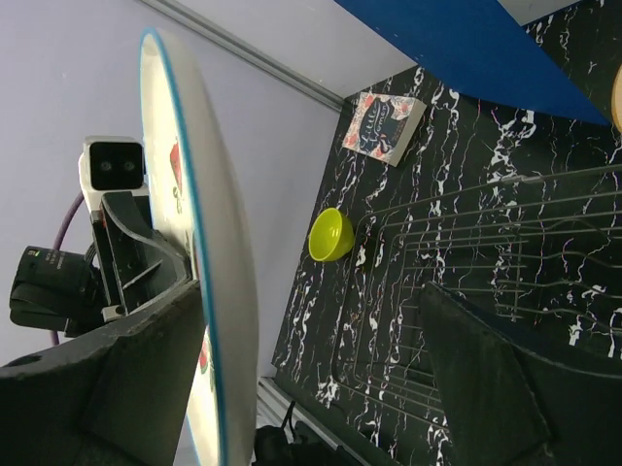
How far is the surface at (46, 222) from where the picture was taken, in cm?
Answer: 70.7
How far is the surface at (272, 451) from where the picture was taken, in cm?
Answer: 57.5
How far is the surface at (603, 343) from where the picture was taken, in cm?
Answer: 38.2
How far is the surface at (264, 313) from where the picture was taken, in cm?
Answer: 92.7
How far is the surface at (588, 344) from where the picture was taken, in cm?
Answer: 39.2
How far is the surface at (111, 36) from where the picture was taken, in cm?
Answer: 74.5
